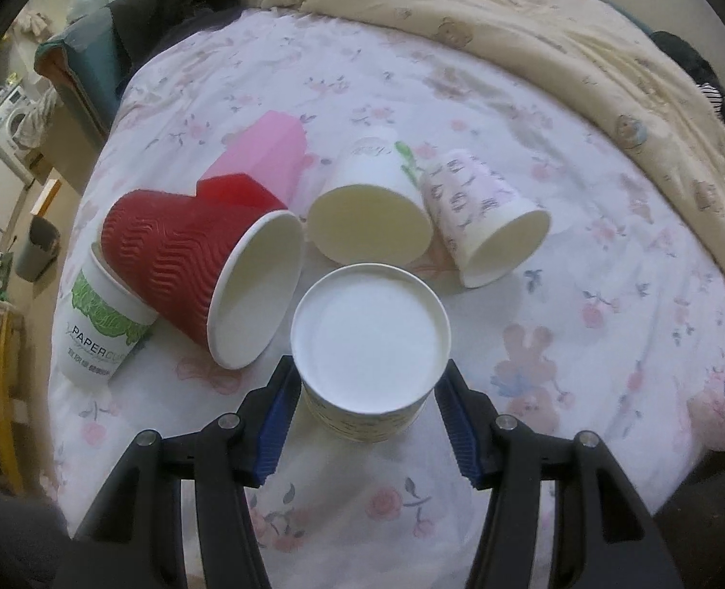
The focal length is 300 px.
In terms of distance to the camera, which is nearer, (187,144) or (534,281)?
(534,281)

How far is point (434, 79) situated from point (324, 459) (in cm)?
40.7

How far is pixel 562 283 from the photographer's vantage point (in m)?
0.19

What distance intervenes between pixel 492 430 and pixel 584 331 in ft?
0.54

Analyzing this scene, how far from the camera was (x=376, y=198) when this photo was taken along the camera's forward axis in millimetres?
142

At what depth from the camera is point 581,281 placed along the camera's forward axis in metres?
0.19

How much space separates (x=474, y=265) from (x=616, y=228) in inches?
7.63

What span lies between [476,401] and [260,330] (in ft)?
0.43

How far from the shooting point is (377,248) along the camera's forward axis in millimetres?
175

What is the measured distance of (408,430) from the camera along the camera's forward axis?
0.16 m

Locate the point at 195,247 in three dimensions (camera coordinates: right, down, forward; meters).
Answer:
(-0.072, -0.020, 0.112)

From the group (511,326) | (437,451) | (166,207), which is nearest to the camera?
(166,207)

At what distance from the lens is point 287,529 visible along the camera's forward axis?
0.414ft

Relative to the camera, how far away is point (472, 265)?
159mm

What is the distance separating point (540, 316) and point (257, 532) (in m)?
0.23

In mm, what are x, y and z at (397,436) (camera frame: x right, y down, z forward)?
(20, 81, 155)

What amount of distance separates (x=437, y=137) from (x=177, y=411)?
0.31 metres

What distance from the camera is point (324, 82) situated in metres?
0.28

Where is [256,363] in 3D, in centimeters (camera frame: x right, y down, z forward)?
(-6.5, 4.2, 17.0)

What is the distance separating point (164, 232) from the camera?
4.64 inches

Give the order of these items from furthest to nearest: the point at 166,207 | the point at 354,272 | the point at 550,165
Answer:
the point at 550,165 → the point at 166,207 → the point at 354,272

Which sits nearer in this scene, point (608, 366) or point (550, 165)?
point (608, 366)

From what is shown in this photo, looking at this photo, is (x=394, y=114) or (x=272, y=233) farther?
(x=394, y=114)
